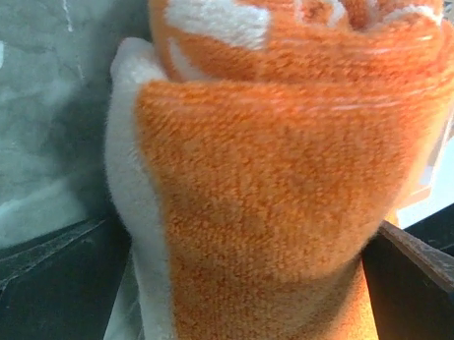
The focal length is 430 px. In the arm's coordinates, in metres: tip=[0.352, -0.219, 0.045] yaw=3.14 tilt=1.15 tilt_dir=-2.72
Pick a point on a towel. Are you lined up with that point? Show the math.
Towel: pixel (284, 97)
Where the gripper would land if lowered vertically: (152, 194)
Offset right in the image ~ -0.020 m (as if seen from straight overhead; perspective puts the point's pixel right of the landing spot)
Offset up in the image ~ 0.055 m
Image right, in the arm's axes = (cos(yaw), sin(yaw)) = (cos(3.14), sin(3.14)) = (-1.000, 0.002)
Image up, in the arm's axes = (-sin(yaw), cos(yaw)) = (-0.002, -1.000)
Move = offset right * image right + offset up * image up = -0.020 * (-1.000, 0.002) + 0.055 * (-0.002, -1.000) = (0.020, -0.055) m
Target = tip + move = (0.352, -0.219) + (0.020, -0.055) = (0.372, -0.274) m
Distance to move = sqrt(0.020**2 + (-0.055)**2) = 0.059 m
Lined up (within 0.02 m)? 0.059 >= 0.02, so no
